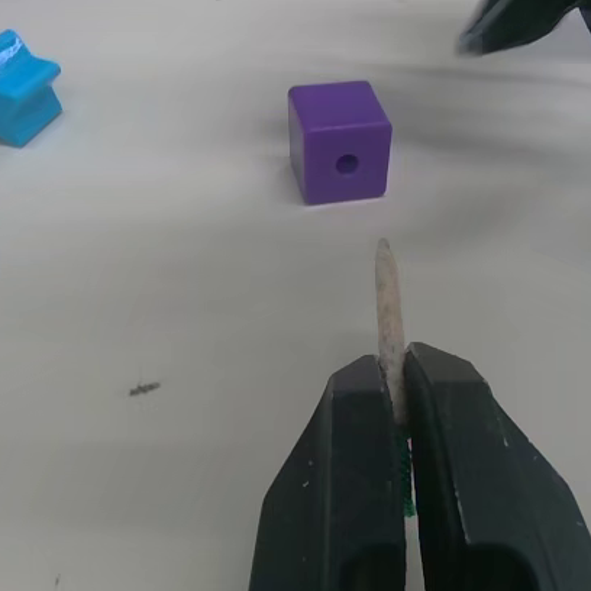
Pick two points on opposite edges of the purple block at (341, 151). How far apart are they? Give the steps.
Real size ~ 3.9 cm
Edge pixels: (336, 82), (345, 201)
Apparent size = sqrt((345 - 336)**2 + (201 - 82)**2) = 119 px
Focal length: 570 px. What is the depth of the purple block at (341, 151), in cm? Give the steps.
Distance = focal length * real size / apparent size = 570 * 3.9 / 119 = 18.7 cm
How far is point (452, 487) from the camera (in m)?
0.064
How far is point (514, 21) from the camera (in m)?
0.160
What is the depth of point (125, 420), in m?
0.134
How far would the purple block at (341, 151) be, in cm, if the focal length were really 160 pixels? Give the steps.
Distance = focal length * real size / apparent size = 160 * 3.9 / 119 = 5.2 cm
